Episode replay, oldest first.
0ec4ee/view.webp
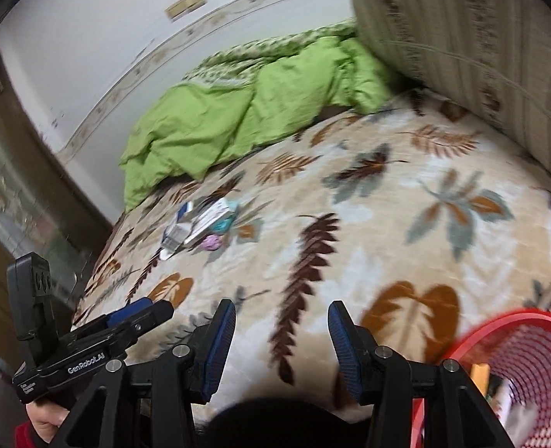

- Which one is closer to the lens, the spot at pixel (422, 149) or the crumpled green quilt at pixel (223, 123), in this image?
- The spot at pixel (422, 149)
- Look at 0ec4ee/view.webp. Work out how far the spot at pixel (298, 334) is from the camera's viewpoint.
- About 22.5 cm
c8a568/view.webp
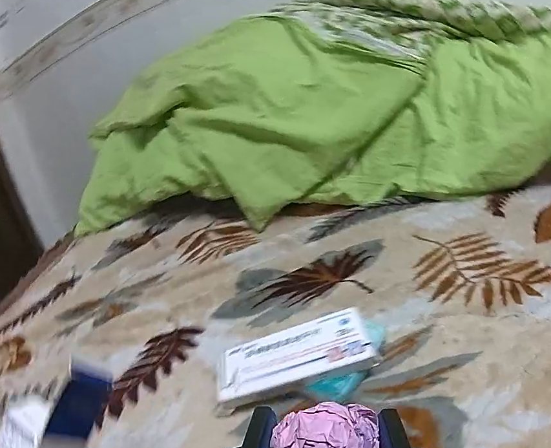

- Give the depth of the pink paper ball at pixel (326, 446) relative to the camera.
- About 9.7 cm
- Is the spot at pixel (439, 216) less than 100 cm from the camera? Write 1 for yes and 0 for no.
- 1
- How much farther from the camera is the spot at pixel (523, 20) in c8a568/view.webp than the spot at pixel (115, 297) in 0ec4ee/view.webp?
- 8.8 cm
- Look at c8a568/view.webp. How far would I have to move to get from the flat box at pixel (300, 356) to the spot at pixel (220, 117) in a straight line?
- About 40.3 cm
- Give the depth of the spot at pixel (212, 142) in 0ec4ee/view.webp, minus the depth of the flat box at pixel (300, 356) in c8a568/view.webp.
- 41.8 cm
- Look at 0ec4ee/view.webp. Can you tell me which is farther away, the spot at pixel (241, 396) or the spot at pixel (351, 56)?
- The spot at pixel (351, 56)
